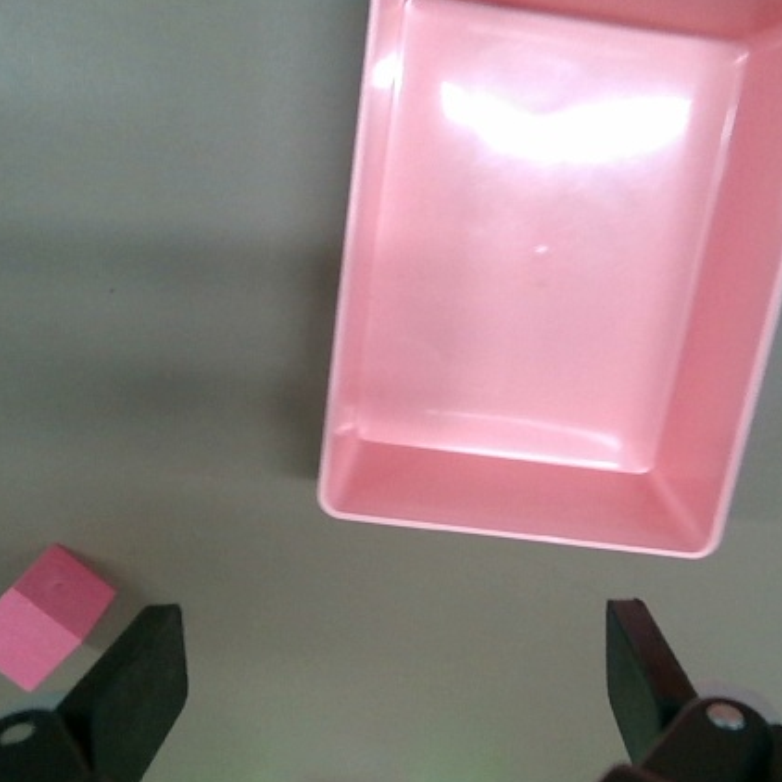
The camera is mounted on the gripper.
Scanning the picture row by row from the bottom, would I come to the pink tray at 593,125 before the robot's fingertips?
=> no
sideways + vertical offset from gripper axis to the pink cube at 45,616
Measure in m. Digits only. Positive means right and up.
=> (-0.255, -0.155)
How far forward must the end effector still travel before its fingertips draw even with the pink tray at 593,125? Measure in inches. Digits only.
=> 12.7
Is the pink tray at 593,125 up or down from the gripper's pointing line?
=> up
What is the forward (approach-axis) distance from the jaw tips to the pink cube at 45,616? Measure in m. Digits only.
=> 0.303
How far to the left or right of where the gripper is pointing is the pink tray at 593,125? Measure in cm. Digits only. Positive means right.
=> +11.2
